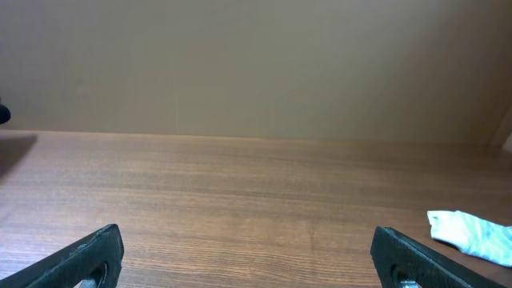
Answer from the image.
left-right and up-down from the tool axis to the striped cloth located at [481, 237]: 28.9 centimeters to the right; 17.4 centimeters down
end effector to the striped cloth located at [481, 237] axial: 17.9 centimeters
